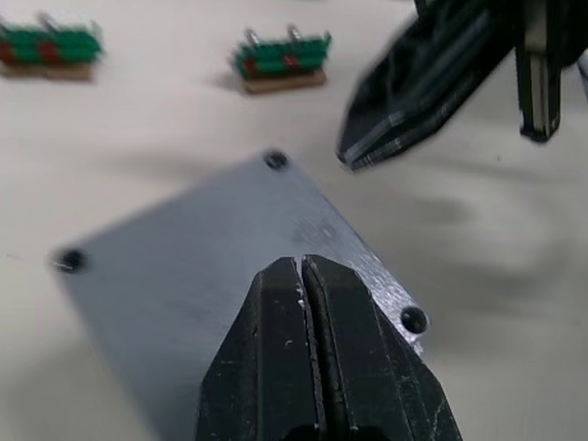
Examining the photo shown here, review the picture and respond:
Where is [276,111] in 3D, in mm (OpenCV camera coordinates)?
(-9, -53, 249)

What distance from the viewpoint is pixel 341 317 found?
71 mm

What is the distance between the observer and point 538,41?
152 mm

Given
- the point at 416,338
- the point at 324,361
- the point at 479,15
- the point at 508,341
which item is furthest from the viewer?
the point at 508,341

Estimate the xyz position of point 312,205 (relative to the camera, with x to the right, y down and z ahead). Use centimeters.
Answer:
(0.5, -0.4, 14.2)

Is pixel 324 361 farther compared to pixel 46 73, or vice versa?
pixel 46 73

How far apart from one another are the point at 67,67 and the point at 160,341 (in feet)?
0.549

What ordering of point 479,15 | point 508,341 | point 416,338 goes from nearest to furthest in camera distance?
point 416,338
point 479,15
point 508,341

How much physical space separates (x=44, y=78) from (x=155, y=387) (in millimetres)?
179

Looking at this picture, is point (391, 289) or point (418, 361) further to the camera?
point (391, 289)

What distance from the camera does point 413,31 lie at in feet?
0.516

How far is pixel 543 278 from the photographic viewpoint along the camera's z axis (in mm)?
224

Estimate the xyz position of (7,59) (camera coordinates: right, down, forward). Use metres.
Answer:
(-0.129, -0.073, 0.217)

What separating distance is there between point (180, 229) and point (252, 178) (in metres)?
0.026

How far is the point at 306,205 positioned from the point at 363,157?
2.8cm

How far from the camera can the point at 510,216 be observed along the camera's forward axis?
240 millimetres

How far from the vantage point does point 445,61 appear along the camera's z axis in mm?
148

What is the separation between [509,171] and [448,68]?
0.127 metres

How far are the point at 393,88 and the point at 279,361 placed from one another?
11.2cm

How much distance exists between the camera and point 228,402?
61 millimetres

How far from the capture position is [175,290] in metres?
0.120

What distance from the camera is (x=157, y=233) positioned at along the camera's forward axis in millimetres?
128

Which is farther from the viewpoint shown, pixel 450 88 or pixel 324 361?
pixel 450 88
